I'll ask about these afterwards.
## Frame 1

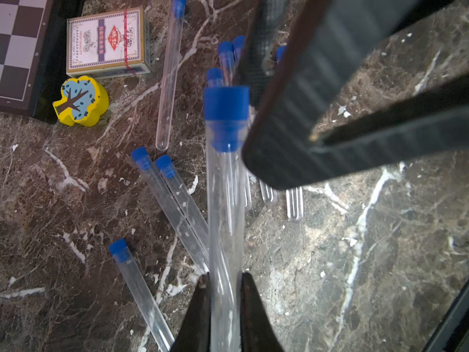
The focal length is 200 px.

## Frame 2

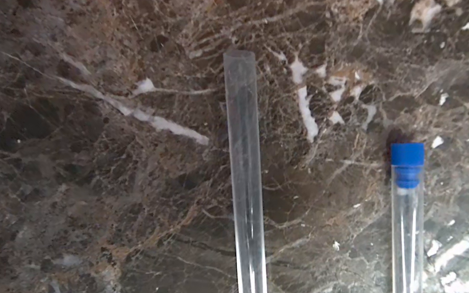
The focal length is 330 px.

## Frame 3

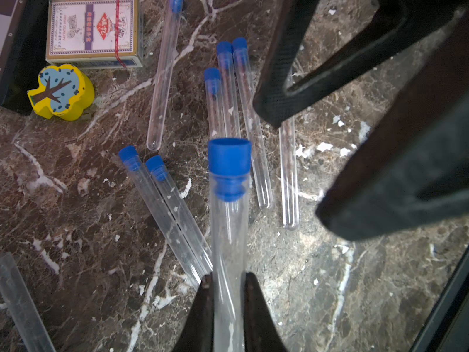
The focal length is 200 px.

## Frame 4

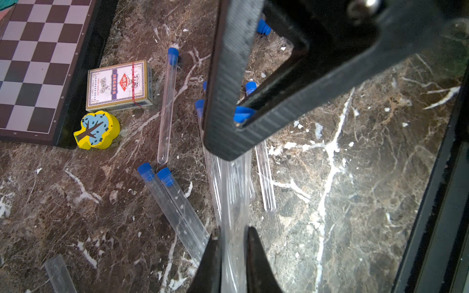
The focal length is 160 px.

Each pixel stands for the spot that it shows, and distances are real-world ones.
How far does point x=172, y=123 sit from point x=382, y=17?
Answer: Around 0.229 meters.
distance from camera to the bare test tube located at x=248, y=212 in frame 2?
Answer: I'd say 0.174 meters.
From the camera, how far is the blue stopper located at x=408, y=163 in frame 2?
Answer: Depth: 0.140 meters.
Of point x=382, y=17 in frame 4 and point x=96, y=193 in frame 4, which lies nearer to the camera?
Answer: Pretty sure it's point x=382, y=17 in frame 4.
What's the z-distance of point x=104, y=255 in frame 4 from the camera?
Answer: About 0.205 meters from the camera.
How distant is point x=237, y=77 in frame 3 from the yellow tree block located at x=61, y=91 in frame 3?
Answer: The distance is about 0.172 meters.
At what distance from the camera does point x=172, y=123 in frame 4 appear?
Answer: Around 0.236 meters.
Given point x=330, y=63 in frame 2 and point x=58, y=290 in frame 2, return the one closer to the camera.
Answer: The nearer one is point x=330, y=63 in frame 2.
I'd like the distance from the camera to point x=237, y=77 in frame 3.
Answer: It's 0.202 meters away.
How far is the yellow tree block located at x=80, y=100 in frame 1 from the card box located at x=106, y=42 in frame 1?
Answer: Straight line: 0.064 meters.
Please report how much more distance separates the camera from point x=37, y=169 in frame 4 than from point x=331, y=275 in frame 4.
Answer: The gap is 0.051 meters.
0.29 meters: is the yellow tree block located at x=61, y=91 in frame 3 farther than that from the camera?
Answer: no
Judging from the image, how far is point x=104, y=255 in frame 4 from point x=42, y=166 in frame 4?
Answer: About 0.154 meters, straight-line.
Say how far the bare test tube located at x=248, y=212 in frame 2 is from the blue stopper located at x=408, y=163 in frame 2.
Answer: Around 0.084 meters, point to point.
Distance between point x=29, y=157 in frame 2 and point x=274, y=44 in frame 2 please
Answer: ~0.144 meters
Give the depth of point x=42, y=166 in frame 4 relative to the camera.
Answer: It's roughly 0.236 meters from the lens.
